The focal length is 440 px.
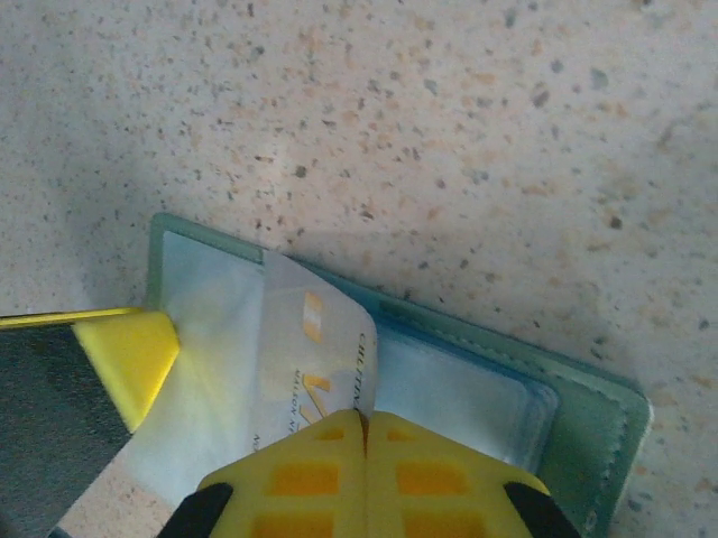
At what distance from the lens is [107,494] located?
22.9 centimetres

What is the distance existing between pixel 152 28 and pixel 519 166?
0.448 ft

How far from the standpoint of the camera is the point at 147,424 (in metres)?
0.189

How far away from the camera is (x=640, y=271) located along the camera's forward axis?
0.255ft

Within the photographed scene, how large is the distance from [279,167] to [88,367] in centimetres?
7.5

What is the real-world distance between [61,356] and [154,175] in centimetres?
7.5

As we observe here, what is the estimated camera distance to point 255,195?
131 millimetres

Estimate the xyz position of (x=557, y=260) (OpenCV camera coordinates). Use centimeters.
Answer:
(3.8, -0.3, 8.5)

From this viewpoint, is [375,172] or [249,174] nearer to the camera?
[375,172]

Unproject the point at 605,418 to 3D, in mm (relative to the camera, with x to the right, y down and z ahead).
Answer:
(47, 28, 83)

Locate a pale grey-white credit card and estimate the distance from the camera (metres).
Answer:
[304, 349], 0.117 metres

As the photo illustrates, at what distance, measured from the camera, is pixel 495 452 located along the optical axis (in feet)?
0.312

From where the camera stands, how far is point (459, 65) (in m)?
0.091

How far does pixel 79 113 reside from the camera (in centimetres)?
18.7

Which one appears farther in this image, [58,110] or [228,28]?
[58,110]

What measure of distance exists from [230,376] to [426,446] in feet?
0.290

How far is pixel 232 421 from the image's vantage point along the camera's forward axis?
0.479 feet
